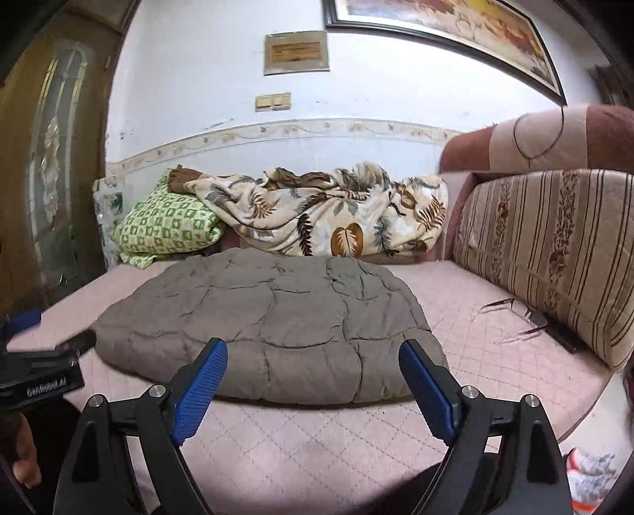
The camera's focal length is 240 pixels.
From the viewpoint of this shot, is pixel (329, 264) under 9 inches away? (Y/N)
N.
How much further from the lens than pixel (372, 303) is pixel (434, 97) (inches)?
Around 22.1 inches.
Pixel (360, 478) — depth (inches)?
Around 6.6 inches.
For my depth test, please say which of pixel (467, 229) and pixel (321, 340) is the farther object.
Pixel (467, 229).
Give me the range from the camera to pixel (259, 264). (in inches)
Around 16.8 inches.
